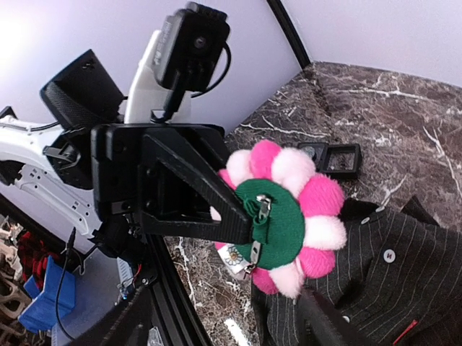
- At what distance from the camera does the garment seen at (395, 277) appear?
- Approximately 15.6 cm.
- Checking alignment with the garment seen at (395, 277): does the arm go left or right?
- Right.
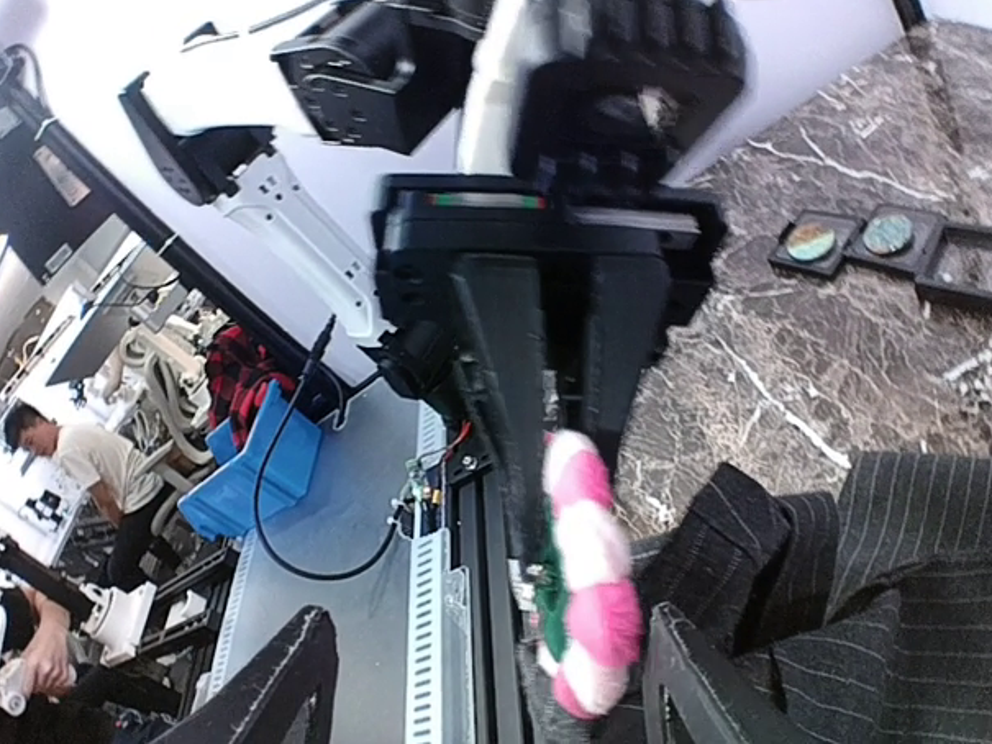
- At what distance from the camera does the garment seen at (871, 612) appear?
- Approximately 16.5 cm.
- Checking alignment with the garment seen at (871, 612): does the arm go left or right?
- Right.
